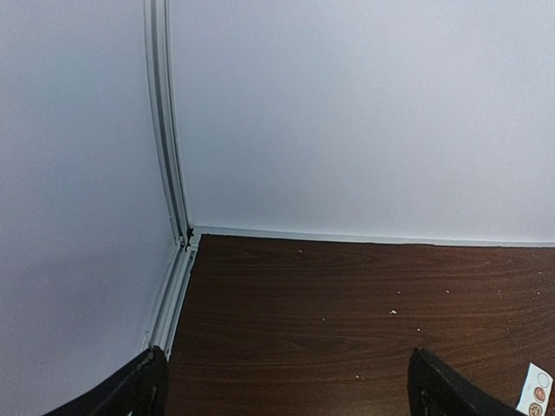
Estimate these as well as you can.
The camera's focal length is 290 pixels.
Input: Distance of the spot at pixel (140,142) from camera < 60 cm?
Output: yes
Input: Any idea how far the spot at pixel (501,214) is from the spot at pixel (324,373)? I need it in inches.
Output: They're about 23.0 in apart.
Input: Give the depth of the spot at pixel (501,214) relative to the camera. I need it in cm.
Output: Roughly 59.8 cm.
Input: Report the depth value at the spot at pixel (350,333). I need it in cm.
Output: The depth is 43.3 cm.
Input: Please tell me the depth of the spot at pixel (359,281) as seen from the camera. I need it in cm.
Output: Maybe 52.0 cm.
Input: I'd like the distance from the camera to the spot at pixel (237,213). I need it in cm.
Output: Around 59.7 cm.
